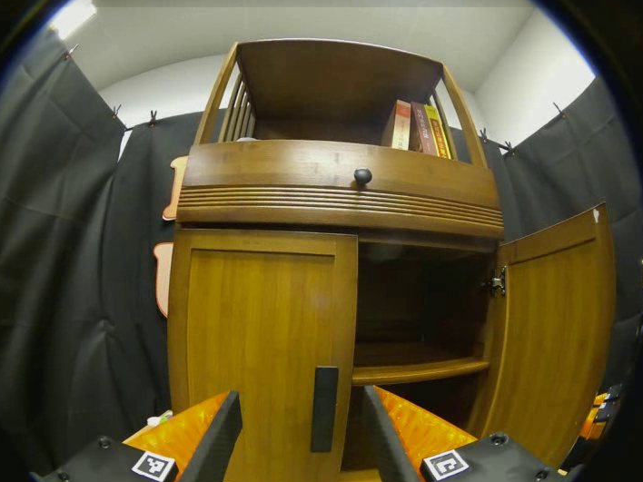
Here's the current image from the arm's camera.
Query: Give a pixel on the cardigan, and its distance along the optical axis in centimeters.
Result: No cardigan in view.
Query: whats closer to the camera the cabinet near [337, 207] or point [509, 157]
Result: The cabinet near [337, 207].
